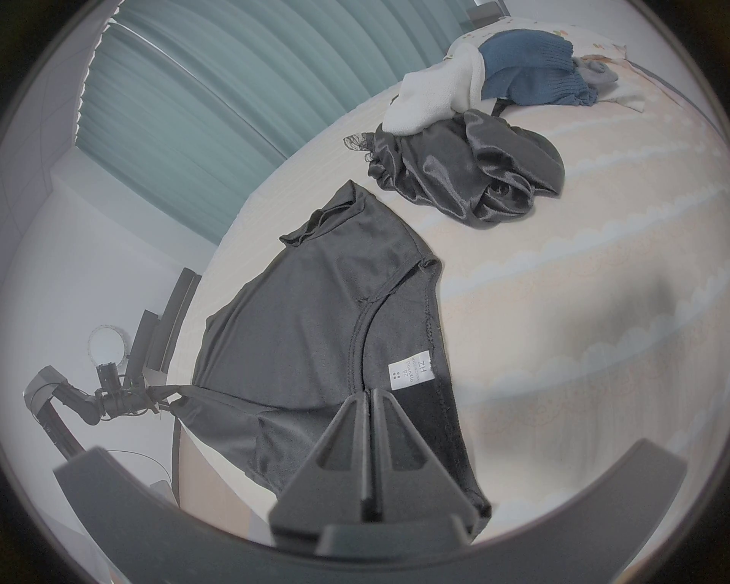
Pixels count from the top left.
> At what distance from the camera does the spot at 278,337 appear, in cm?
23.1 centimetres
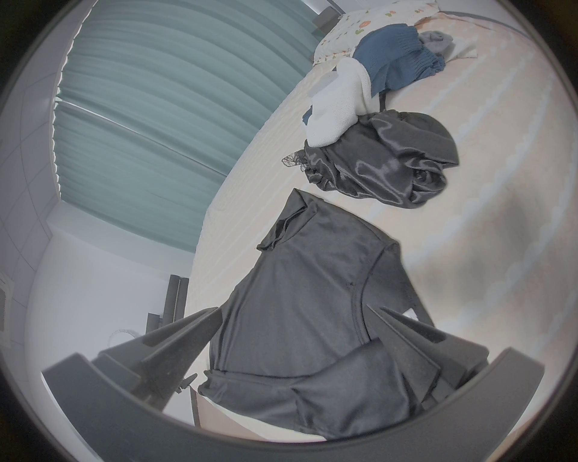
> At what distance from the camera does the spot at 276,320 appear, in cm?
24.2 centimetres
